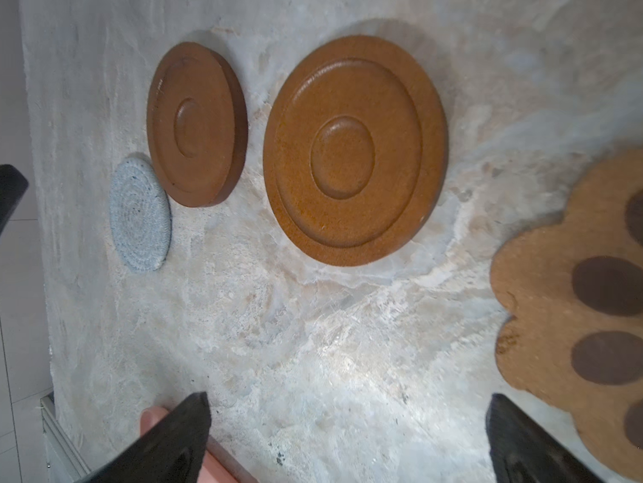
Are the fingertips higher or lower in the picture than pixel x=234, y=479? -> Higher
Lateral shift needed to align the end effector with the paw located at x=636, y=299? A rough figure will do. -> Right 0.11 metres
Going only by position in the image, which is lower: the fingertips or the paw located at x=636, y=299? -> The fingertips
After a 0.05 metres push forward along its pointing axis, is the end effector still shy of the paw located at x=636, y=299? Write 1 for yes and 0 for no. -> 0
